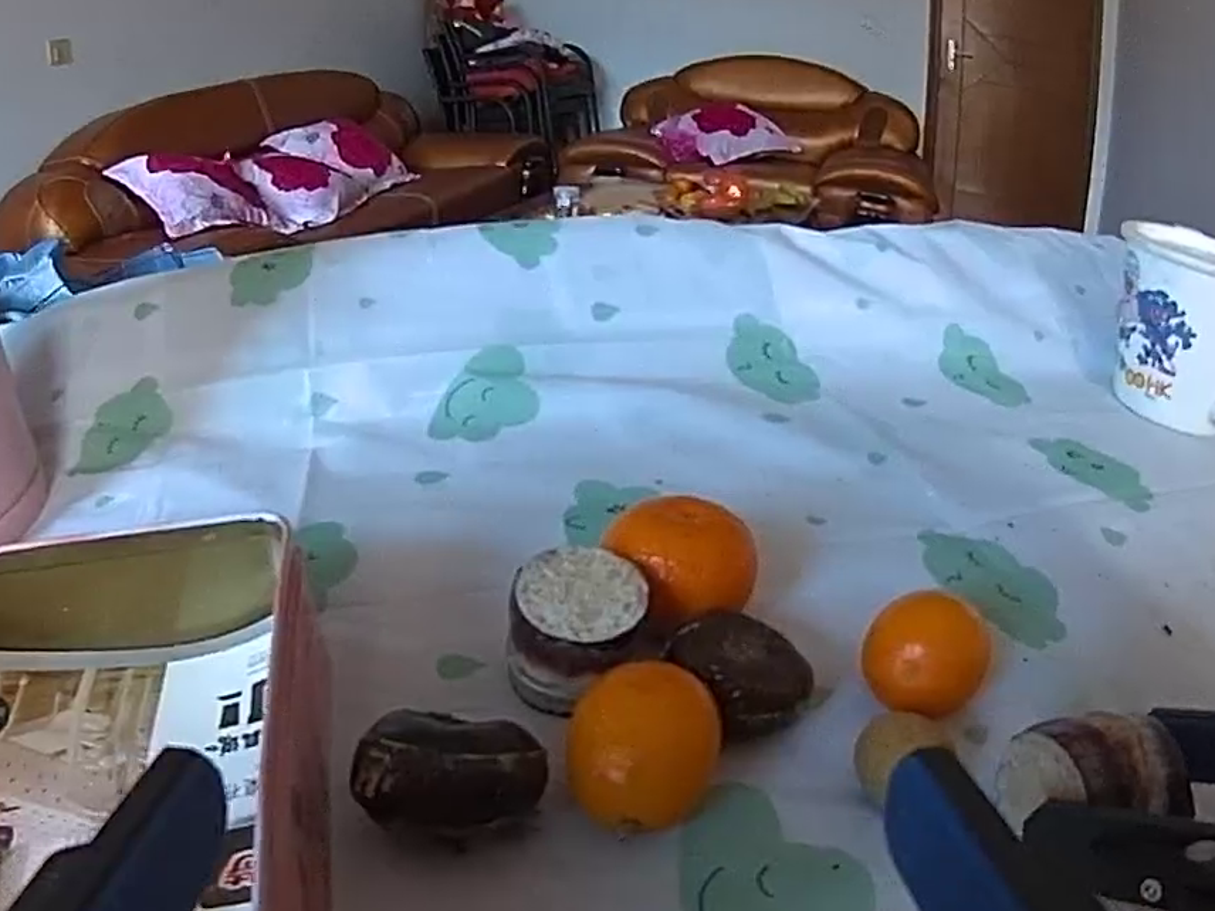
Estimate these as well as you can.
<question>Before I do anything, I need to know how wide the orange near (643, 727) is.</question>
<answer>3.4 cm</answer>
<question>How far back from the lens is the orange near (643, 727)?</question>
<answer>18.4 cm</answer>
